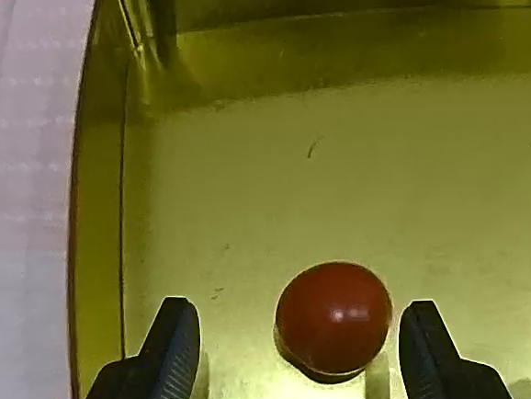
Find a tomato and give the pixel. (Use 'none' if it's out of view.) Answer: (332, 314)
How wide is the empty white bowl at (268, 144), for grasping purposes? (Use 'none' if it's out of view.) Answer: none
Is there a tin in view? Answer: Yes
